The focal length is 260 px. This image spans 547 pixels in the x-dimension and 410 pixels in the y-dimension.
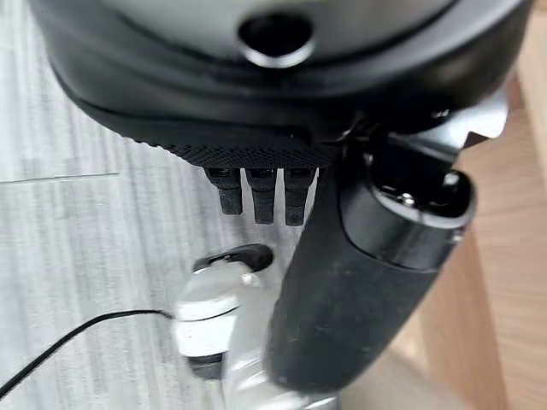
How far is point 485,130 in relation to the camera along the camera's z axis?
0.200 feet

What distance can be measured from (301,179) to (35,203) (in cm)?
68.1

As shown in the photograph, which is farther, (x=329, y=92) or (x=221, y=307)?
(x=221, y=307)

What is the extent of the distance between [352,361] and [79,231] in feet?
2.173

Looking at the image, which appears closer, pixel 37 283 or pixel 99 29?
pixel 99 29

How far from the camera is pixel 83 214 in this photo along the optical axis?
1.853ft

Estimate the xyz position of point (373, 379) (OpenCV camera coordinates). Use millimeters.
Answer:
(53, 99, 154)

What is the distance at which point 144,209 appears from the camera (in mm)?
595

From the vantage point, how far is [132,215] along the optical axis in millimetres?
588

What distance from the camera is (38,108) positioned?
553mm

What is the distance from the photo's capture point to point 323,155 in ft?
0.237

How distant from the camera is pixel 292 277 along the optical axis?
0.098m

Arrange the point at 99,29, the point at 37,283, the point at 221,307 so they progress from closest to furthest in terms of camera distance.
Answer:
the point at 99,29, the point at 221,307, the point at 37,283

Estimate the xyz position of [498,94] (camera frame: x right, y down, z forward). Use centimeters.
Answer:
(4.8, -2.7, 5.8)

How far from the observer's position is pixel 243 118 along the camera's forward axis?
0.181ft

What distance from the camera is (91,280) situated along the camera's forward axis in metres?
0.560

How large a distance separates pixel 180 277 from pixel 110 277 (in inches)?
5.68

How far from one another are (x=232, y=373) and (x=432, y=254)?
0.652 ft

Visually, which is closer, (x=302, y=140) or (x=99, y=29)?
(x=99, y=29)

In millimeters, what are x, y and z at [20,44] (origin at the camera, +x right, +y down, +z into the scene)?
(-580, -372, 547)

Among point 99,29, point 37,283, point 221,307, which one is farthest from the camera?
point 37,283

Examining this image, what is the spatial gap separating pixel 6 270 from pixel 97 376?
0.289m

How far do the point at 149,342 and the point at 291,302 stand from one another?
2.039 ft
